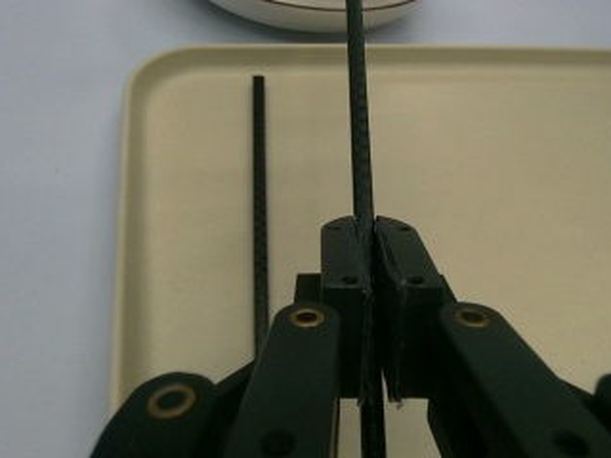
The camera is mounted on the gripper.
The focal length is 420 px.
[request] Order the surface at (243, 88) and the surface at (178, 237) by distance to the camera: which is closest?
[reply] the surface at (178, 237)
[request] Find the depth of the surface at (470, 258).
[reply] roughly 6.6 in
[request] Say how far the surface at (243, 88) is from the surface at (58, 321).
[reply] roughly 5.2 in
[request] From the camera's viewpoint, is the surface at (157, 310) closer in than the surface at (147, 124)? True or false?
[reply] true
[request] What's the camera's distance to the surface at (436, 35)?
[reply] roughly 10.6 in
